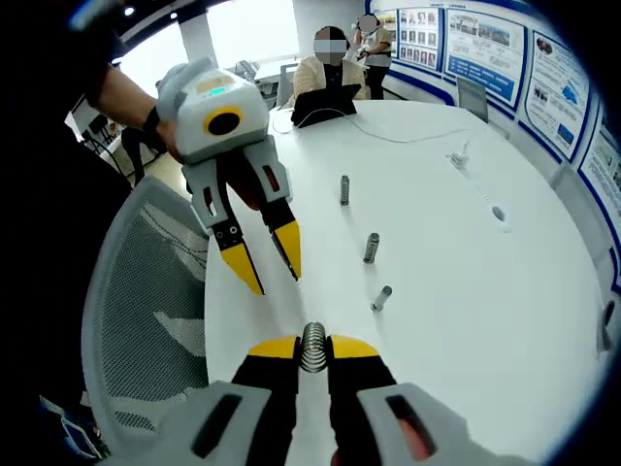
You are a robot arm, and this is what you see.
<question>Calculate the distance from the spot at [189, 223] to the spot at [431, 204]. Answer in centimetres. Round it. Leave out the unit.</question>
<answer>46</answer>
<question>depth of the spot at [453, 129]
Answer in centimetres. Round it. Leave out the unit.</question>
<answer>53</answer>
<question>How far are the spot at [474, 248] and the spot at [274, 227] from each other, in centimetres? Round it. Leave out the unit.</question>
<answer>33</answer>
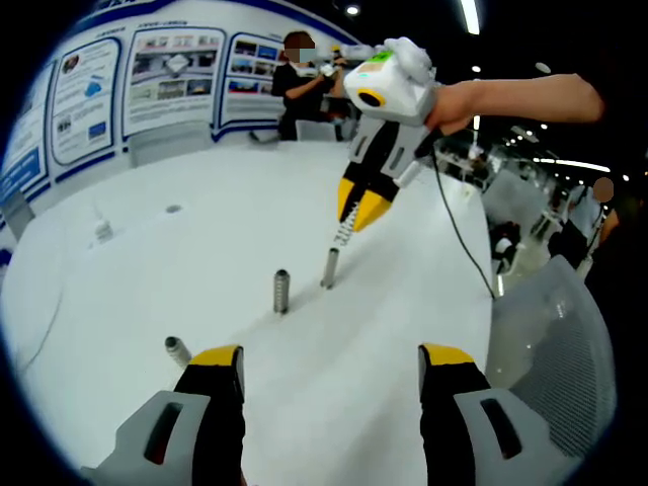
<question>Calculate the distance from the spot at [451, 204] to the spot at [452, 334]. Answer in centimetres. Round it. Leave out the unit.</question>
<answer>65</answer>
<question>depth of the spot at [485, 288]
Answer in centimetres. Round it. Leave out the unit.</question>
<answer>32</answer>
<question>How far are the spot at [461, 172] and the spot at [431, 183] from each other, in centimetres? Round it. Leave out the unit.</question>
<answer>444</answer>
